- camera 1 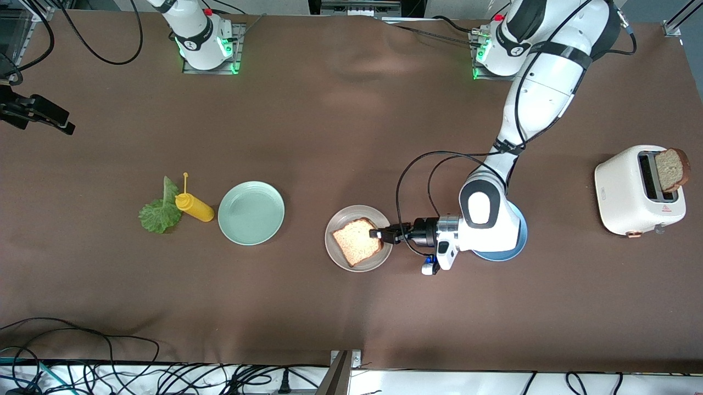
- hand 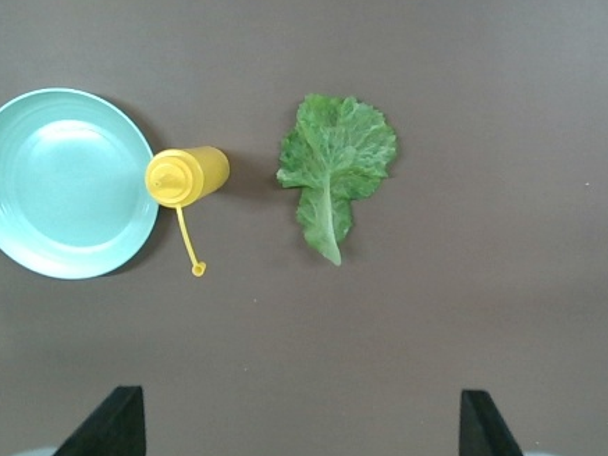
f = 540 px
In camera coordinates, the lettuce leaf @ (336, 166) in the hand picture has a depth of 55 centimeters.
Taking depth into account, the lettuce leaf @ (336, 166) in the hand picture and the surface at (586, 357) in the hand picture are 36 centimeters apart.
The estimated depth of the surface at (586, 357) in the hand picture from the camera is 59 centimeters.
